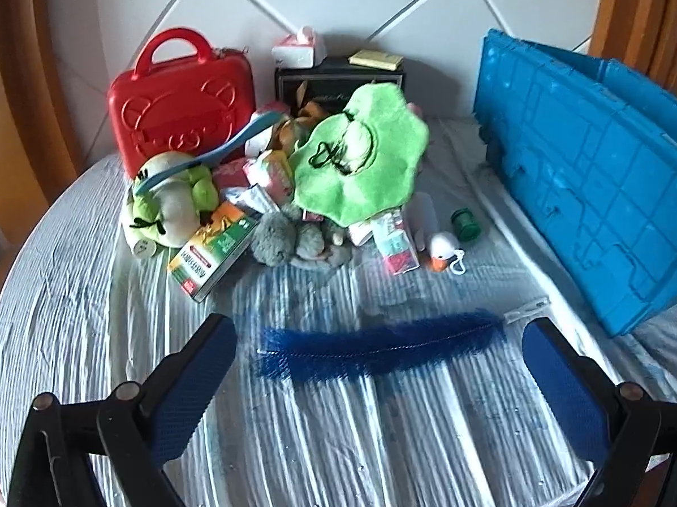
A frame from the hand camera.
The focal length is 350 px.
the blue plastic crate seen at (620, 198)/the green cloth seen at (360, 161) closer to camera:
the blue plastic crate
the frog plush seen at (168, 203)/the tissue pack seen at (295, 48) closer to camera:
the frog plush
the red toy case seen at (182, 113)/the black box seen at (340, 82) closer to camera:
the red toy case
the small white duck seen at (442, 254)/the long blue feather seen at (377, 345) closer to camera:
the long blue feather
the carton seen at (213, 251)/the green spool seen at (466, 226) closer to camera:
the carton
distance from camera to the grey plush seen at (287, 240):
471 millimeters
